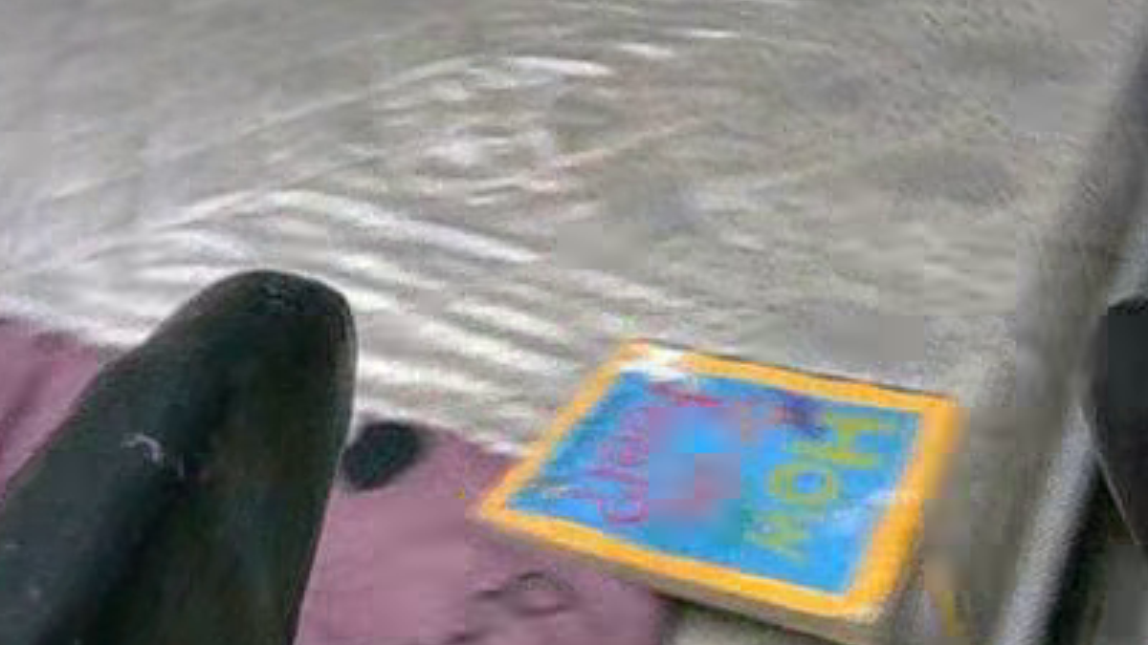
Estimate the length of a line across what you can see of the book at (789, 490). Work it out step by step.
Actual span: about 18.2 cm
Endpoints: (552, 422), (919, 528)
Span in the image = sqrt((919 - 552)^2 + (528 - 422)^2) = 382 px
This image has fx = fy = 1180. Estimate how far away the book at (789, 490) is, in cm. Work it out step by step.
Depth = focal length * actual span / span in the image = 1180 * 18.2 / 382 = 56.2 cm
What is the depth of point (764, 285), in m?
0.662
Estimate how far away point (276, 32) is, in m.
1.013
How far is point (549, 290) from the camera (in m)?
0.686
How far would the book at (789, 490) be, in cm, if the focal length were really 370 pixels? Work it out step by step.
Depth = focal length * actual span / span in the image = 370 * 18.2 / 382 = 17.6 cm
